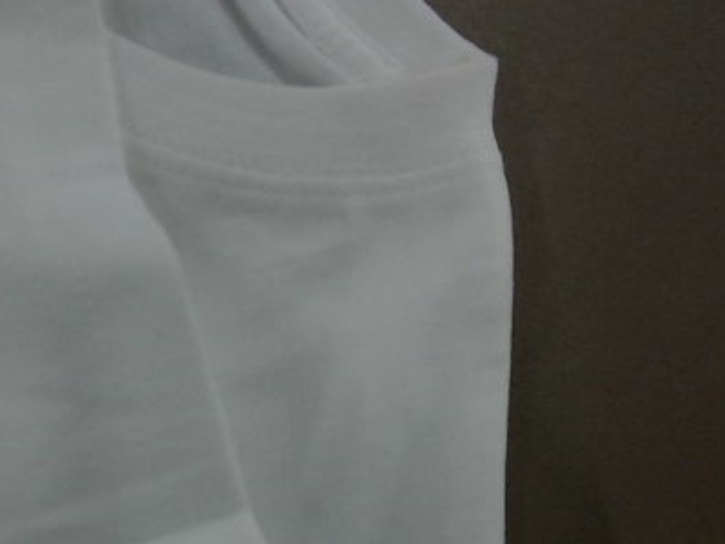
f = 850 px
The spot at pixel x=26, y=413 and the spot at pixel x=383, y=154: which is further from the camera? -> the spot at pixel x=383, y=154
From where this photo was taken, how far away is the spot at pixel x=238, y=332? Give it in centimetres. -> 16.9 cm
dist the spot at pixel x=145, y=130 to the spot at pixel x=486, y=189? Give it in centimetres. -> 7.2 cm
Give me the range from the camera to the spot at pixel x=317, y=169. Give it in centimetres. -> 18.0 cm
Tell me the distance from the viewpoint to the spot at pixel x=22, y=306. Give it in centimetres. -> 14.3 cm
Tell me how far into the scene the spot at pixel x=145, y=130 sits, measured from the camera. Give it in centimetres. -> 18.0 cm
What is the true 3D distance from the spot at pixel x=317, y=169 to the spot at pixel x=383, y=154? Give it in centimetres. -> 1.4 cm
What's the distance to the spot at pixel x=486, y=189 from the camera position? Give it in centimetres. -> 18.3 cm
